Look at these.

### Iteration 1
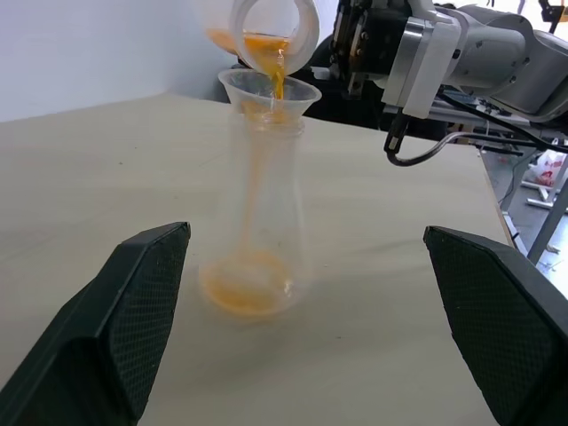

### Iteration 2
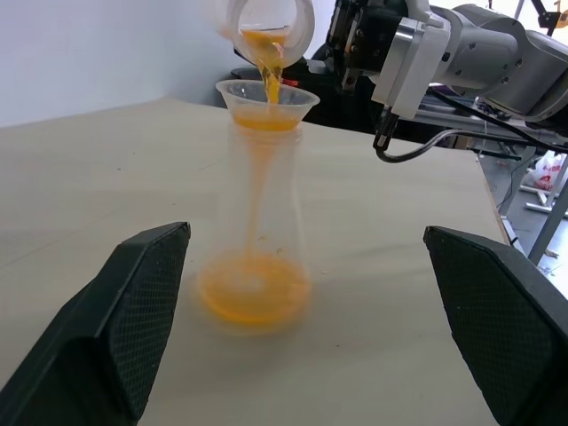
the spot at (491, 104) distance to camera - 11 in
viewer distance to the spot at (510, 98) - 10 in
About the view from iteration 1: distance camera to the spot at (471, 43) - 9 in
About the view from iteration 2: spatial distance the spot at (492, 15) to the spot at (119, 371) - 11 in
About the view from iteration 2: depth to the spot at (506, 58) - 10 in
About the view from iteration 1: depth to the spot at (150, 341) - 3 in
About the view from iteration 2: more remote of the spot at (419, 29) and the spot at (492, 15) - The spot at (492, 15)
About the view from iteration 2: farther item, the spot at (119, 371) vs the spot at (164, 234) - The spot at (164, 234)
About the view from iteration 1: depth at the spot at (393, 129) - 10 in
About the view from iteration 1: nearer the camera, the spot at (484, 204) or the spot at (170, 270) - The spot at (170, 270)
